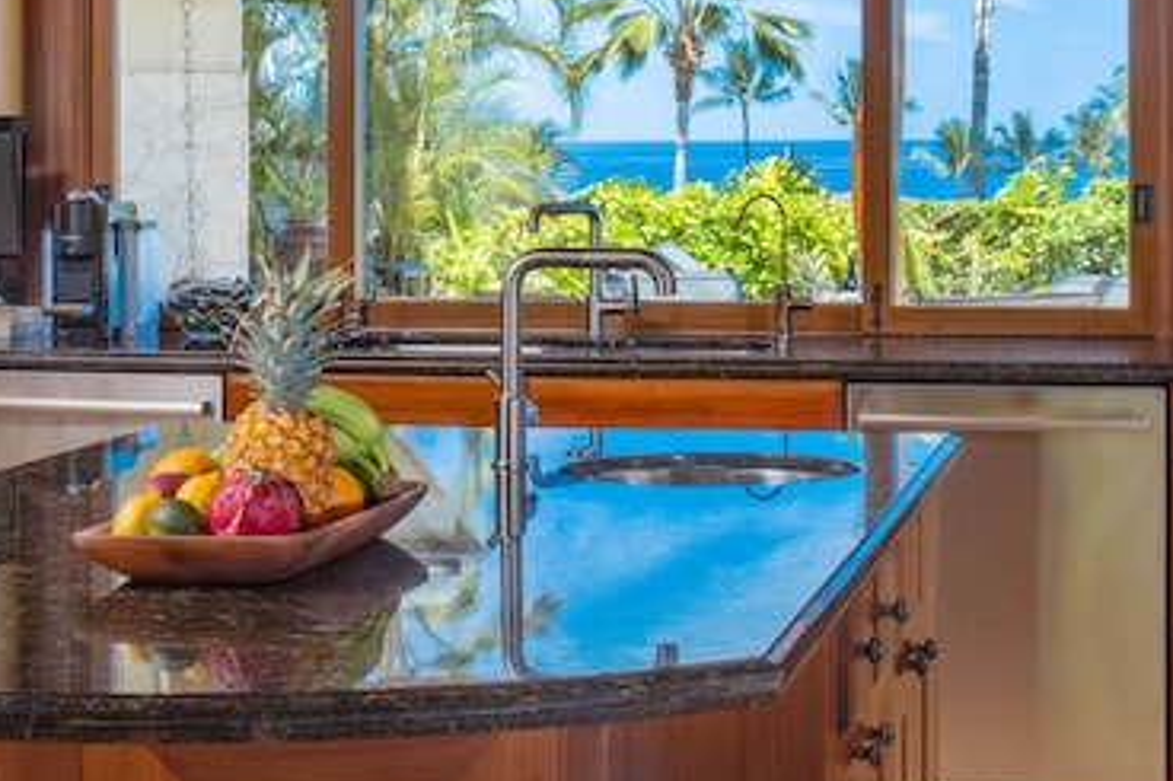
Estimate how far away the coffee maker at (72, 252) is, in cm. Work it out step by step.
Opposite edges: (77, 189), (73, 324)
Physical size ≈ 29.9 cm
Apparent size = √((77 - 73)² + (324 - 189)²) = 135 px
Focal length ≈ 2630 px
Depth = focal length × physical size / apparent size = 2630 × 29.9 / 135 = 582.5 cm
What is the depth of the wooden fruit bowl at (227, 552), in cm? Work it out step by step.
Opposite edges: (76, 550), (423, 499)
Physical size ≈ 35.6 cm
Apparent size = √((423 - 76)² + (550 - 499)²) = 351 px
Depth = focal length × physical size / apparent size = 2630 × 35.6 / 351 = 266.7 cm
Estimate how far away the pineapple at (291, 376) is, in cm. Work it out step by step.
Opposite edges: (324, 270), (306, 524)
Physical size ≈ 27.3 cm
Apparent size = √((324 - 306)² + (524 - 270)²) = 255 px
Depth = focal length × physical size / apparent size = 2630 × 27.3 / 255 = 281.6 cm
